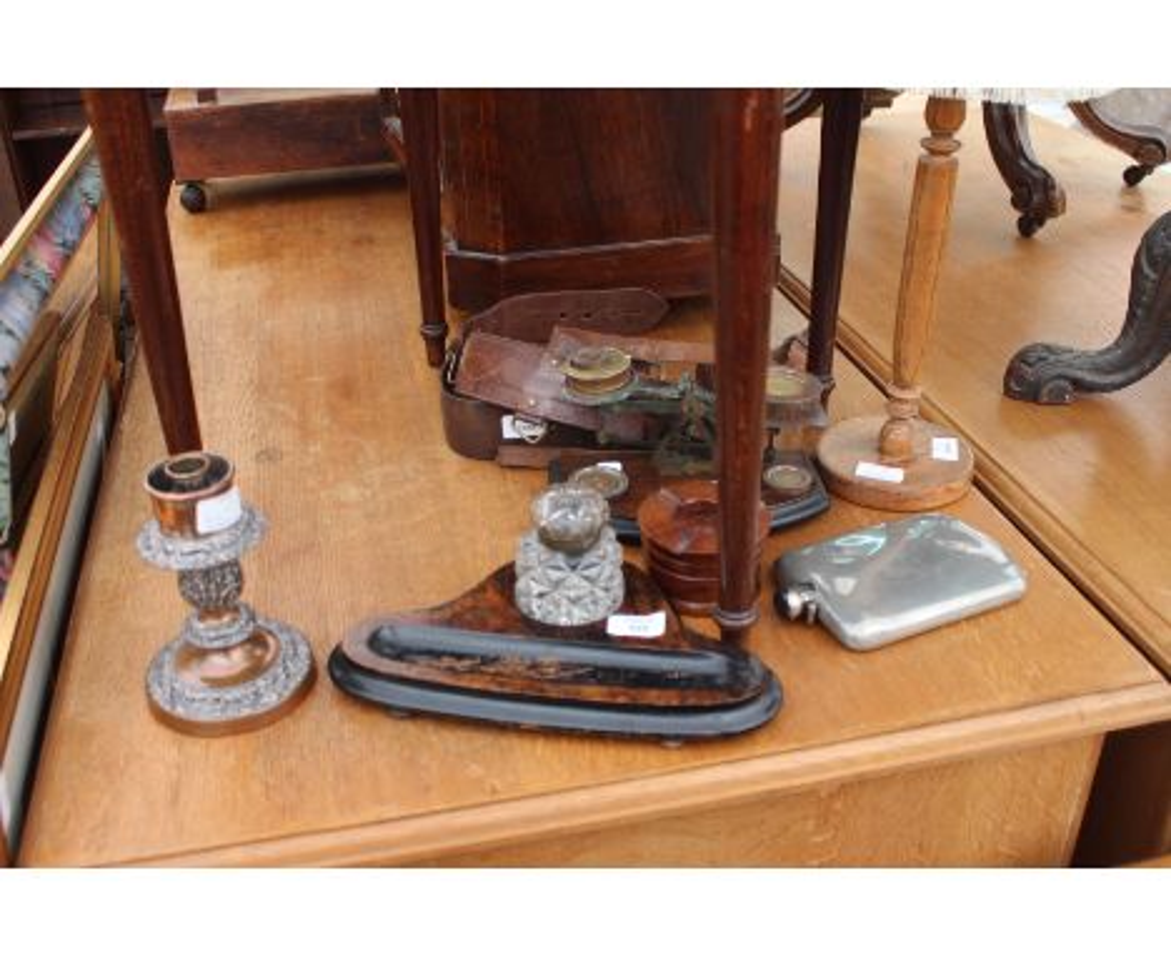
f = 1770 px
Q: What distance is the brown leather case at (526,364) from the camera at?
A: 48.9 in
Q: The carved scroll foot at (1022,168) — depth?
A: 65.3 in
Q: What's the depth of the silver hip flask at (897,579) in this frame?
A: 43.3 in
Q: In three-dimensional space, how far apart are the spot at (691,701) and the round wooden disc at (917,471)?
A: 11.5 in
Q: Ranking the spot at (584,371) and the copper candlestick at (218,626) by distance from the camera, which comes out farther?
A: the spot at (584,371)
Q: What's the depth to the round wooden disc at (917,471)?
A: 47.5 in
Q: In this picture, how far from the camera is the spot at (691,701)?
A: 39.6 in
Q: Give the depth of the spot at (546,621) relative to the camera.
A: 41.1 in
